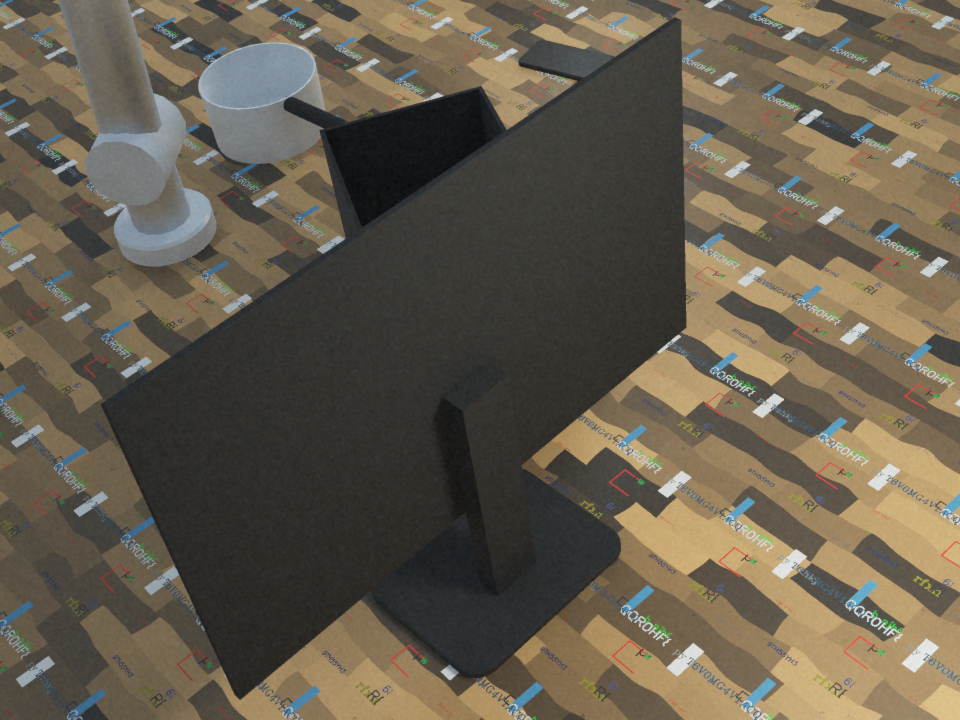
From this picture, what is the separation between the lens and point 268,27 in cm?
219.8

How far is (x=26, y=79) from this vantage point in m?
2.173

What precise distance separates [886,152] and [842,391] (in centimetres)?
44.4

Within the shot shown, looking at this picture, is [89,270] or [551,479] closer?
[551,479]

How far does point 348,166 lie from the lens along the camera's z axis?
63.68 inches

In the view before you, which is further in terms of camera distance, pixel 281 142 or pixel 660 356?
pixel 281 142

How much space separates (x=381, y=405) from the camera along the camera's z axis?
110.7 centimetres

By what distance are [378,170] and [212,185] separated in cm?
37.1

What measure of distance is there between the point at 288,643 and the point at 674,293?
1.696 feet

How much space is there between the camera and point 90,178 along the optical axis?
1.701 m

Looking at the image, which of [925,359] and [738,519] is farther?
[925,359]

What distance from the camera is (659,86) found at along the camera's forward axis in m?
1.180

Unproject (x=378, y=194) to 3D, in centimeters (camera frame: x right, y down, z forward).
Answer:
(-12.5, -20.4, 165.7)

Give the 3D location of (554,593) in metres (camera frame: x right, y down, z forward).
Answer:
(0.073, 0.230, 1.328)

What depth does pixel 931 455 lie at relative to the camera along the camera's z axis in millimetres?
1407

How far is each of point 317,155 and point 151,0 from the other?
60.3 centimetres

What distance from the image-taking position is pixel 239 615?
1.100 m

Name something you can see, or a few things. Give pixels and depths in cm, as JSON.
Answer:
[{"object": "monitor", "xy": [426, 390], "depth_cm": 114.1}]
